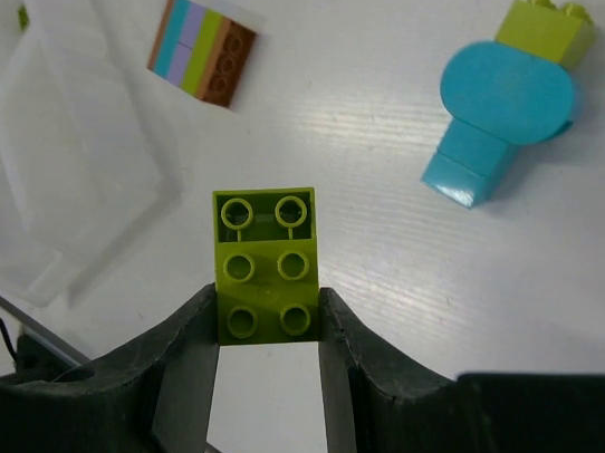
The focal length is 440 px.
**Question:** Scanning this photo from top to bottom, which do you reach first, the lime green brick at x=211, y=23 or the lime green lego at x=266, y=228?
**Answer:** the lime green brick

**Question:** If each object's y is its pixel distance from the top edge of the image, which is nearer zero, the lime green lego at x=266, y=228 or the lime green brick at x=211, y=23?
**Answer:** the lime green brick

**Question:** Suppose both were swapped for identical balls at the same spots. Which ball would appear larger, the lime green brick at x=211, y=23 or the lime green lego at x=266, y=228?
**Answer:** the lime green lego

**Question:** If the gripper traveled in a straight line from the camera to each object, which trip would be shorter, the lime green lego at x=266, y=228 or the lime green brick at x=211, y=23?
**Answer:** the lime green lego

